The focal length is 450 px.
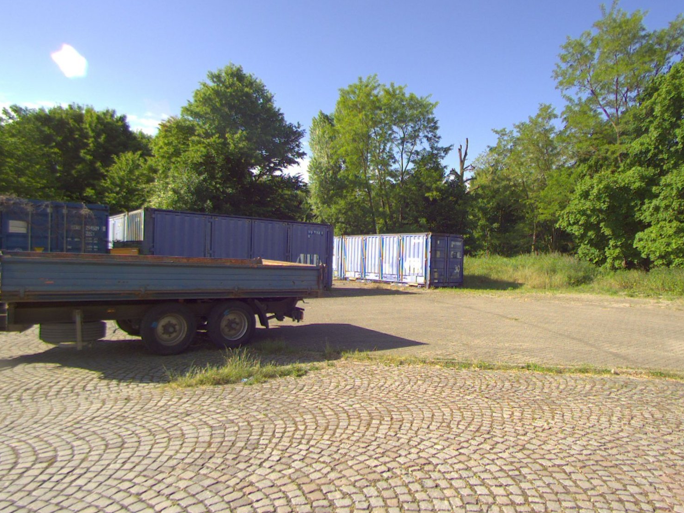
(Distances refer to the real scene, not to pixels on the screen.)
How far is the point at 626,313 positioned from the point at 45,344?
13.5 m

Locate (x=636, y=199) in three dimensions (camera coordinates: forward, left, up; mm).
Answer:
(30379, -20262, 3772)

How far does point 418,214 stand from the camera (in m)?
36.2

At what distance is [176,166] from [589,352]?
28.6 m

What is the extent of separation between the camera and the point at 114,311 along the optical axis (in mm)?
6833

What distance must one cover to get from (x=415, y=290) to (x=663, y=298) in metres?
9.27

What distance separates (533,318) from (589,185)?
21.8 m

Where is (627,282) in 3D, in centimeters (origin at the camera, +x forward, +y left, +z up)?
(2134, -1382, -123)

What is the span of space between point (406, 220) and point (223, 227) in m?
27.5

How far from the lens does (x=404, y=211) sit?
122 ft

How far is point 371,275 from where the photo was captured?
25011 mm

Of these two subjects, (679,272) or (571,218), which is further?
(571,218)

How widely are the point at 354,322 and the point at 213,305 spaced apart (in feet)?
11.2

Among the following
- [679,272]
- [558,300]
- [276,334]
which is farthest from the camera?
[679,272]

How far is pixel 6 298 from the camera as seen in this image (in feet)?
18.9

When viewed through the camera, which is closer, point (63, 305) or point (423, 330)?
point (63, 305)

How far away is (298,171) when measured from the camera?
32883mm

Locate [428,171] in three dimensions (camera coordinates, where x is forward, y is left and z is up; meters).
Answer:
(35.66, -6.83, 6.48)

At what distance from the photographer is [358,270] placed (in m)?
25.8

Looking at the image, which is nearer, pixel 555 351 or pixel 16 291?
pixel 16 291

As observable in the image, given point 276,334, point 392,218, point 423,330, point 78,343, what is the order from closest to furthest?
point 78,343 < point 276,334 < point 423,330 < point 392,218

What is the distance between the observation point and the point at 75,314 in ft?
20.2

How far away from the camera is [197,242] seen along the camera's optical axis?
599 inches
